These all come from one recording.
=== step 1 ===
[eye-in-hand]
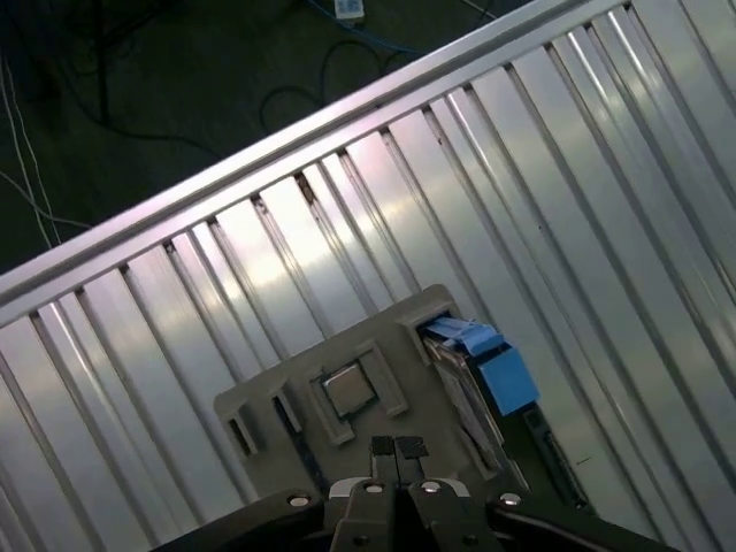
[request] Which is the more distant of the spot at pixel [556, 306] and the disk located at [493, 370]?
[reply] the spot at pixel [556, 306]
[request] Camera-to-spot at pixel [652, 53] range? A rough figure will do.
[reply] approximately 15 in
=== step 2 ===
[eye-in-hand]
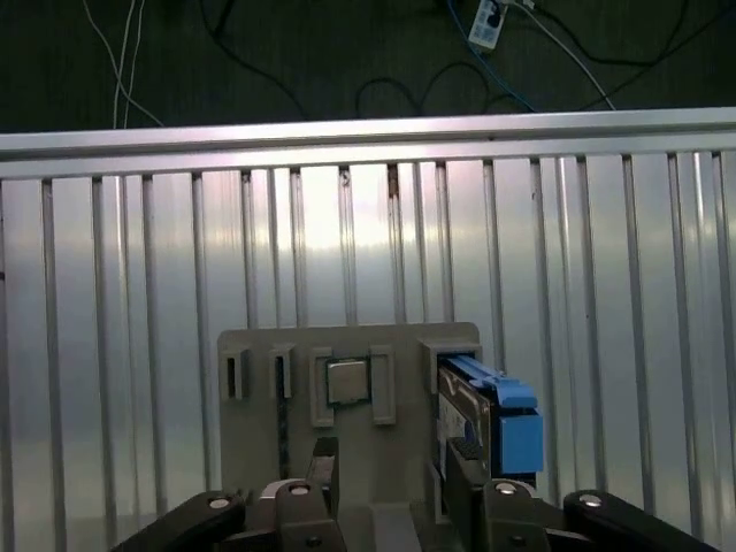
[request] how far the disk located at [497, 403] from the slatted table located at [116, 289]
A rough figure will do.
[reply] approximately 12 in
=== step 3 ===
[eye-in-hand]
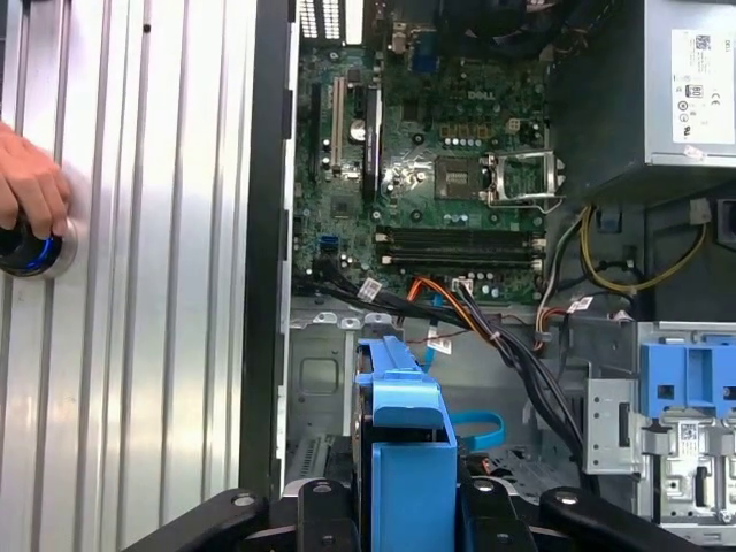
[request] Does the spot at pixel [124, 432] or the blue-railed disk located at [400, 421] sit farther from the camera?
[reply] the spot at pixel [124, 432]
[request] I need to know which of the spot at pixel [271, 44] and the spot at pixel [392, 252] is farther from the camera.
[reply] the spot at pixel [392, 252]
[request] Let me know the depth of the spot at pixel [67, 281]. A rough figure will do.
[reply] approximately 17 in
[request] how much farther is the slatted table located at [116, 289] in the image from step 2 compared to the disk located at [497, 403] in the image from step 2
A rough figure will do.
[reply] approximately 6 in
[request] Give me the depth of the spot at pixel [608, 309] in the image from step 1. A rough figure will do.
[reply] approximately 15 in
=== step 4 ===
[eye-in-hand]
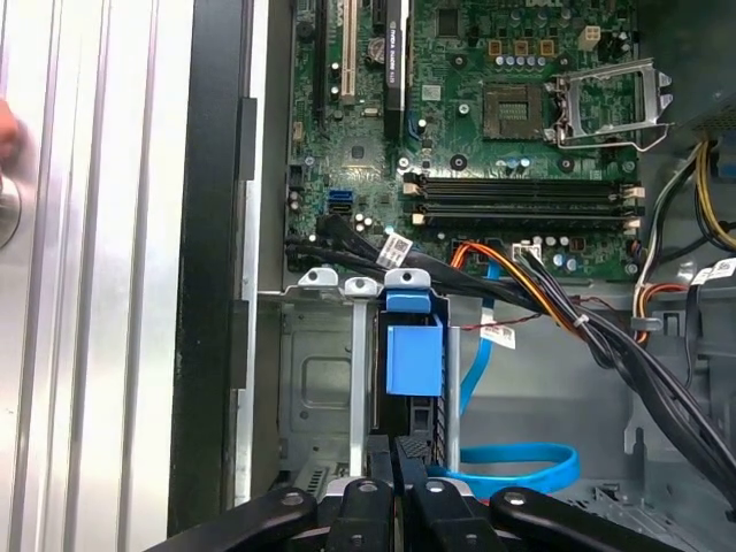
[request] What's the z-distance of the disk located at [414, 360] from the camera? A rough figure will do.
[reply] approximately 7 in
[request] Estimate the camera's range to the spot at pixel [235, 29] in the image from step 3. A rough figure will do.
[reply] approximately 18 in
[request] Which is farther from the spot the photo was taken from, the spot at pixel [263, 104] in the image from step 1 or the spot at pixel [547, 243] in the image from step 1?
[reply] the spot at pixel [263, 104] in the image from step 1
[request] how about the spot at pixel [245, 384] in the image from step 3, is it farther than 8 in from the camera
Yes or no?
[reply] yes
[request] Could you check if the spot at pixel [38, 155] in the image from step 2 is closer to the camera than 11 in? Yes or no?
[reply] no
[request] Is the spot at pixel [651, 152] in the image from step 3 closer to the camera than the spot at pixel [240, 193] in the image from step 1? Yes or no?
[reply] yes
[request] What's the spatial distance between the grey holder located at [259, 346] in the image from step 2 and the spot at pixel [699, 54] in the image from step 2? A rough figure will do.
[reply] approximately 62 in
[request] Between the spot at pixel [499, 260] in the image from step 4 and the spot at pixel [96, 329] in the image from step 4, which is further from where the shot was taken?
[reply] the spot at pixel [96, 329] in the image from step 4
